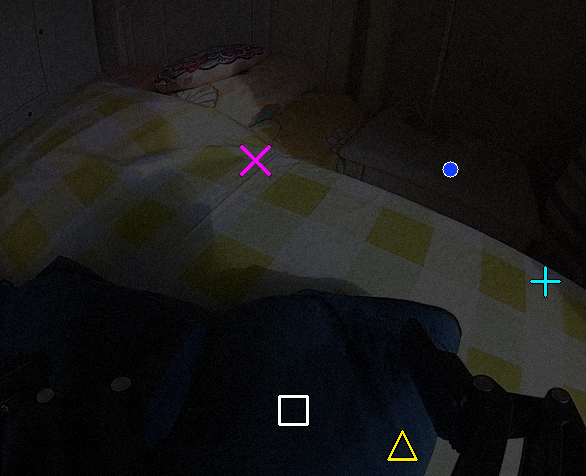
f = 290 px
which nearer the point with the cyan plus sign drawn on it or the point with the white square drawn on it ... the point with the white square drawn on it
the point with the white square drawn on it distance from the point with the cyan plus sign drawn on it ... 317 mm
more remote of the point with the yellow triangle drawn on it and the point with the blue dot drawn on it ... the point with the blue dot drawn on it
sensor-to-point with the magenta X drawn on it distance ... 358 mm
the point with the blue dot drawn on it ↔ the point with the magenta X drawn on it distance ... 520 mm
